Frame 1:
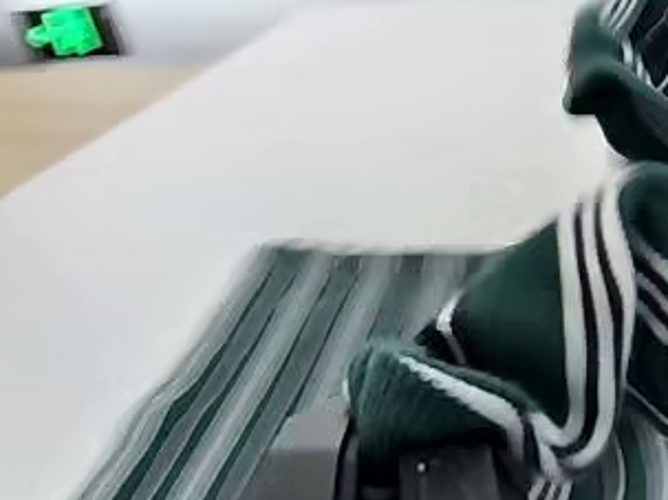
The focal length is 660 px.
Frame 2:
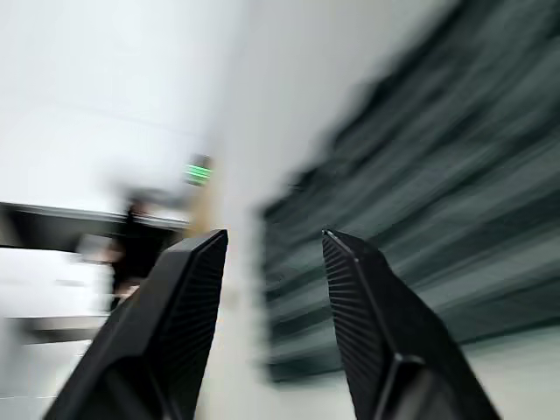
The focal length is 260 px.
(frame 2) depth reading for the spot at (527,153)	13 centimeters
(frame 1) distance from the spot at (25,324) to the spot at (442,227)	24 centimeters
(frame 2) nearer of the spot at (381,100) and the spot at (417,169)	the spot at (417,169)
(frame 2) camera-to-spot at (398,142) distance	21 centimeters
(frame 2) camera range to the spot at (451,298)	16 centimeters
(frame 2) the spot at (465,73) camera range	17 centimeters
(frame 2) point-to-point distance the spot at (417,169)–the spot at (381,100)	9 centimeters
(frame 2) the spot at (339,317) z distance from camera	8 centimeters
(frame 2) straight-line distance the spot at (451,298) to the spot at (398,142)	12 centimeters
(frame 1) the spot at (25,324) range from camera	39 centimeters
